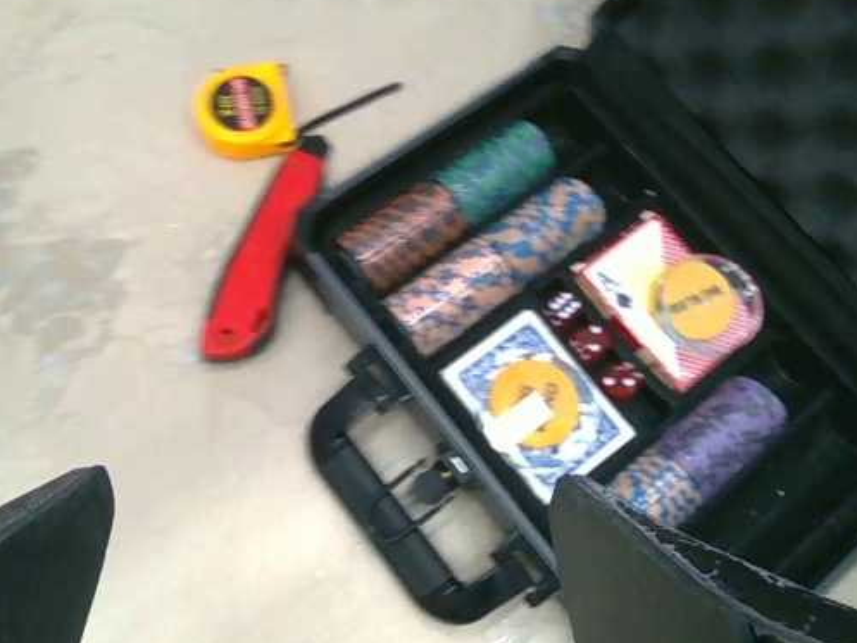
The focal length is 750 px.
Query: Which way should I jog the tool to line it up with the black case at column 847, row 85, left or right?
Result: right
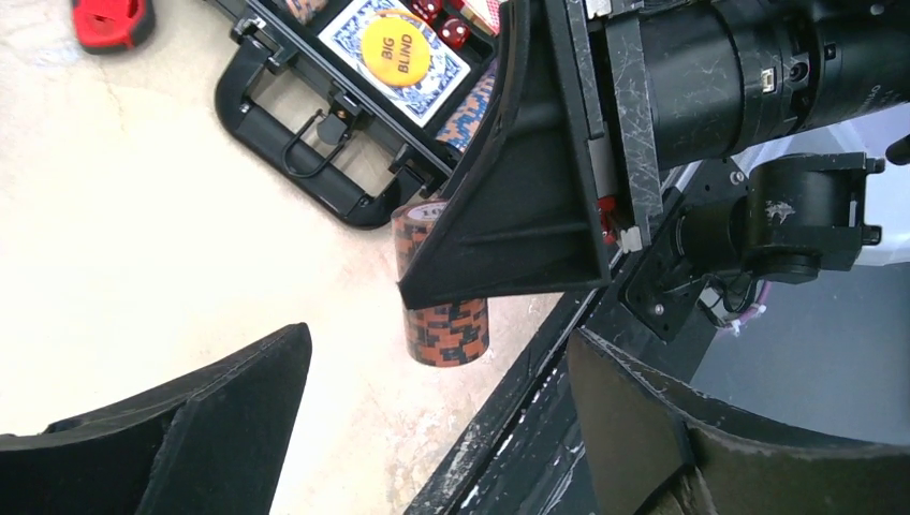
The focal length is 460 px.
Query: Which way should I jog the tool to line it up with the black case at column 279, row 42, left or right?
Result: left
